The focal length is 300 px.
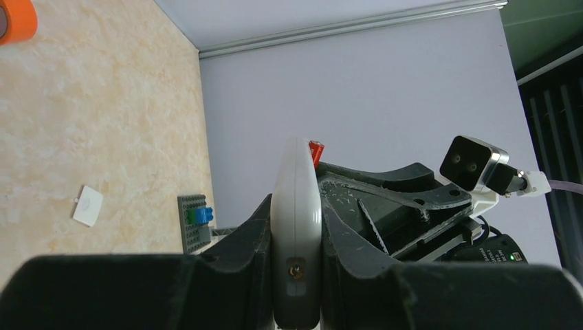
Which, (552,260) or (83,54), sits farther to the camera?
(552,260)

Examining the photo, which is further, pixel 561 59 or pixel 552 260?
pixel 561 59

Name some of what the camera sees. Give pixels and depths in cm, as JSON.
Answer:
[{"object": "remote", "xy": [295, 227], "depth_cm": 9.4}, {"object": "blue brick", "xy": [203, 215], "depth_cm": 67.0}]

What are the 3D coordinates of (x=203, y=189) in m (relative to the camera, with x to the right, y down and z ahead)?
(-0.249, 0.065, 0.793)

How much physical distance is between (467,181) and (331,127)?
2.181 ft

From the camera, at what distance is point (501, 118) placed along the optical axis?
0.858 meters

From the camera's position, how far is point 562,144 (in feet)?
6.900

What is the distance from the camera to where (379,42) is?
0.912 meters

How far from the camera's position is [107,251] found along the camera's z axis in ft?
1.386

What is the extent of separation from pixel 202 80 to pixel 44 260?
3.313 feet

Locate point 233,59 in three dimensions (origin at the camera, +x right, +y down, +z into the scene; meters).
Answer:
(-0.203, -0.341, 0.957)

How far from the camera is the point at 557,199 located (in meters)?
2.250

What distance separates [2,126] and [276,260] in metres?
0.371

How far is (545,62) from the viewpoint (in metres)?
2.145

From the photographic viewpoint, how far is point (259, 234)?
9.6 cm

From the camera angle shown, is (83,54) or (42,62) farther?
(83,54)

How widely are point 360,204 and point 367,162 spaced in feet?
2.298

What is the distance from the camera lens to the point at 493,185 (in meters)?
0.244
